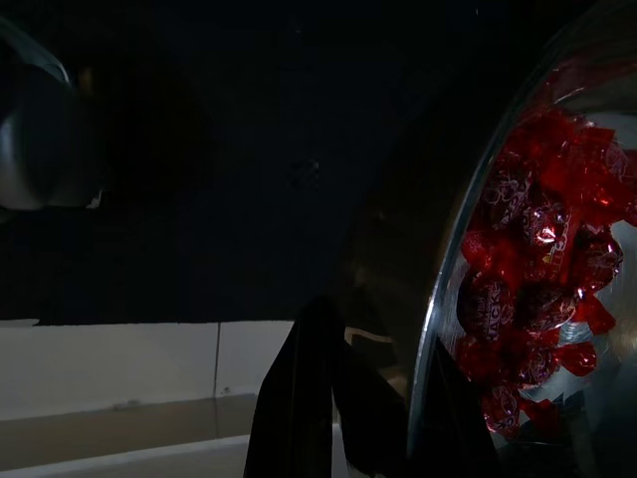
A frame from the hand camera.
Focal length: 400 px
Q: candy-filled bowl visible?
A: Yep.
